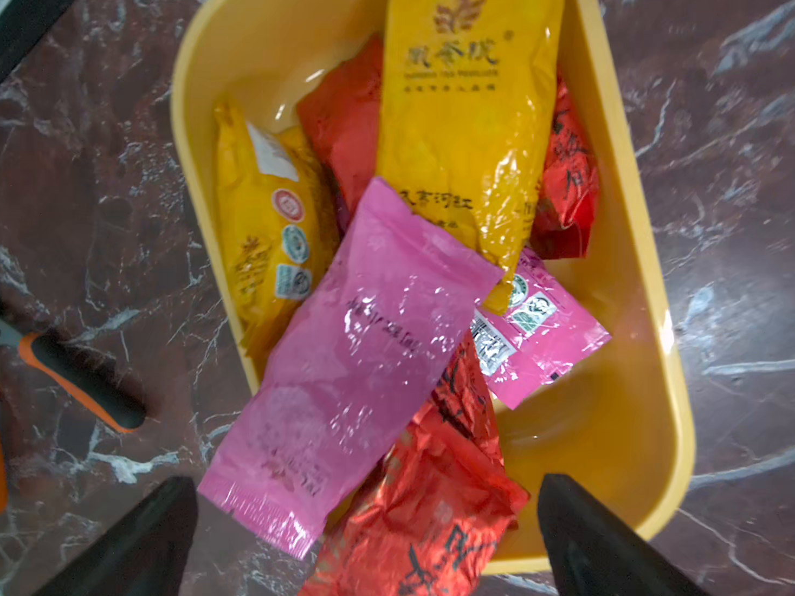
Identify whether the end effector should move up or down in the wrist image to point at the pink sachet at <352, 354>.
up
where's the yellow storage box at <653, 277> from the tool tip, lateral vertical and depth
right by 9.6 centimeters / up by 3.5 centimeters / forward by 4.7 centimeters
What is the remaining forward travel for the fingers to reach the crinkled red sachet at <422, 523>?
1.9 centimeters
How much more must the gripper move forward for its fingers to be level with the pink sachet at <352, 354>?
3.8 centimeters
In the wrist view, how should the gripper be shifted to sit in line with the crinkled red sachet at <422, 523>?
right by 2.0 centimeters / down by 4.4 centimeters
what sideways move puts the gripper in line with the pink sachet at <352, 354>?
left by 0.5 centimeters
